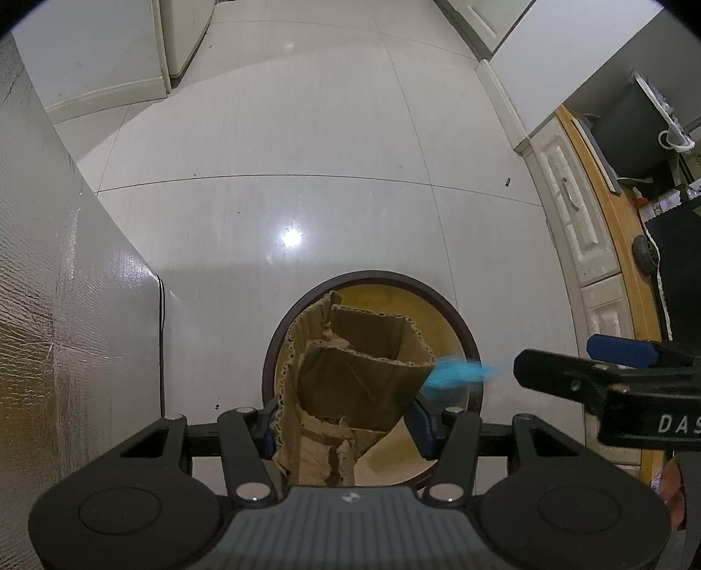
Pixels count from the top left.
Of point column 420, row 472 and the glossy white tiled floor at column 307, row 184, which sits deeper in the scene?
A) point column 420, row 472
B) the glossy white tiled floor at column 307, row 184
B)
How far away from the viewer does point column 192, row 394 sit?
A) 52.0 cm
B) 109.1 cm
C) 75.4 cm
A)
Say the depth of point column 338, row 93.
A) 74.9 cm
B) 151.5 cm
A)
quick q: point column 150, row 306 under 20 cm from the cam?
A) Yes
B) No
B)
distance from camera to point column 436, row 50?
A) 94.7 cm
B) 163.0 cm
A)
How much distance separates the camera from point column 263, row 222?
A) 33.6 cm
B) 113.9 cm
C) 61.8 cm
C)
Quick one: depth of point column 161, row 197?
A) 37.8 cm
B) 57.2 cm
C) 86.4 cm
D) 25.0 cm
B)
